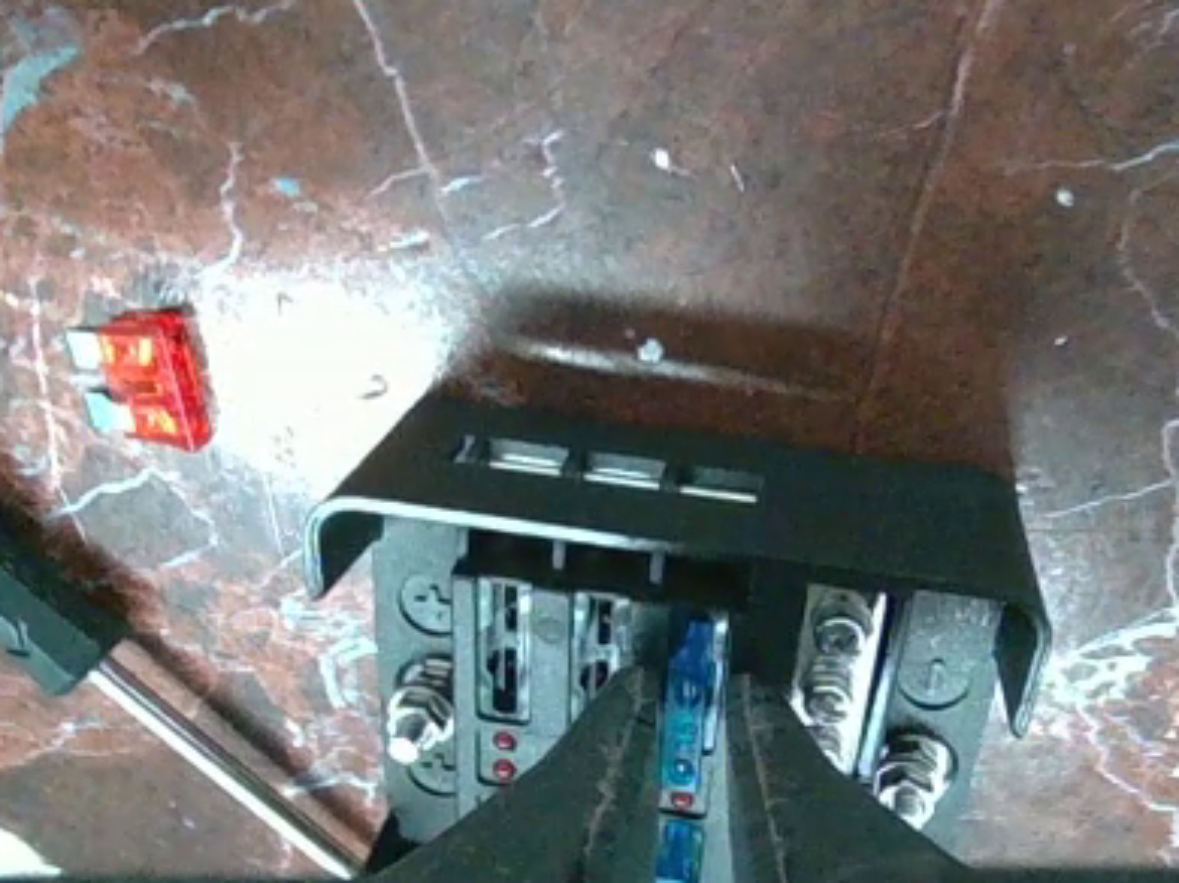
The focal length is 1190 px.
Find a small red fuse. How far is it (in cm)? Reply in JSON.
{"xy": [143, 358], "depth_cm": 16.5}
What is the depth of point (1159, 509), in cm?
15.9
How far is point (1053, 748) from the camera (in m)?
0.18
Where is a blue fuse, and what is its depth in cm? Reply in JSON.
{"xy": [681, 842], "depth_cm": 16.2}
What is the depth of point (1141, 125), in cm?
13.6
